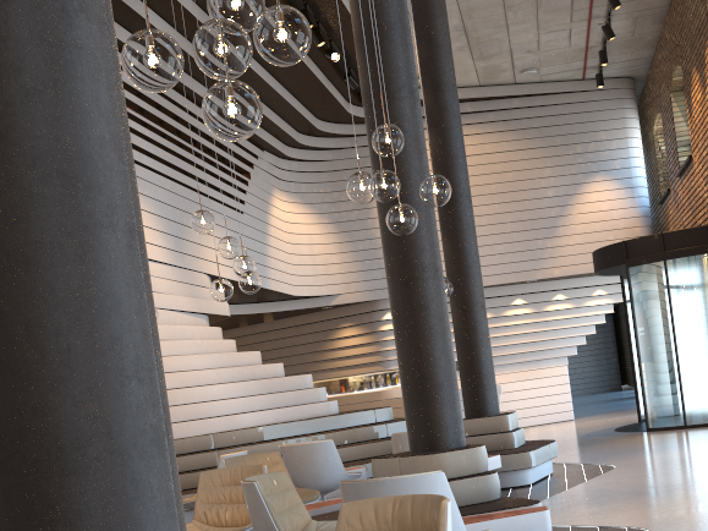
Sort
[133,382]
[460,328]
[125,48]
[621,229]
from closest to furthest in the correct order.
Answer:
1. [133,382]
2. [125,48]
3. [460,328]
4. [621,229]

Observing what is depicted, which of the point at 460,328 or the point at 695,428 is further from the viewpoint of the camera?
the point at 695,428

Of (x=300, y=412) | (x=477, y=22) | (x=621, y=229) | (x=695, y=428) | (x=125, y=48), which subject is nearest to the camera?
(x=125, y=48)

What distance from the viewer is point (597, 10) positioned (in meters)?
16.1

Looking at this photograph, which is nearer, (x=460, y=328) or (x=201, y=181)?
(x=460, y=328)

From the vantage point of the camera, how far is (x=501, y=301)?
66.1 feet

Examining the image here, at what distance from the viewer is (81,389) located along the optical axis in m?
1.66

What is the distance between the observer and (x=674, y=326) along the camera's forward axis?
1491 centimetres

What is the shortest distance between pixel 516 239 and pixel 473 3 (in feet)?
17.8

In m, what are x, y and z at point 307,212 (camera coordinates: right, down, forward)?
(-0.79, -0.90, 19.20)

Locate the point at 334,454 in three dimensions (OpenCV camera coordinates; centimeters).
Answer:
(-18, 171, 969)

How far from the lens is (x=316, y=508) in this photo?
7.64 m

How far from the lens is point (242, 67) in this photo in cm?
319

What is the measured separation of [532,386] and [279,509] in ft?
49.4

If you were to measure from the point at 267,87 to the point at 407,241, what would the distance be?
940 centimetres

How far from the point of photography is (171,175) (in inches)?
523

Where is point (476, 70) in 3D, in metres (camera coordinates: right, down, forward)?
(2.04, -3.20, 18.39)

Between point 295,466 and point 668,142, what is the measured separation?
430 inches

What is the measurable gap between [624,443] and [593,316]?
7291 millimetres

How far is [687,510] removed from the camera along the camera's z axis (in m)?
7.37

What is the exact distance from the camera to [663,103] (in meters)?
18.2

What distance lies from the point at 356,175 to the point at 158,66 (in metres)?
2.72

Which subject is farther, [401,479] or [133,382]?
[401,479]
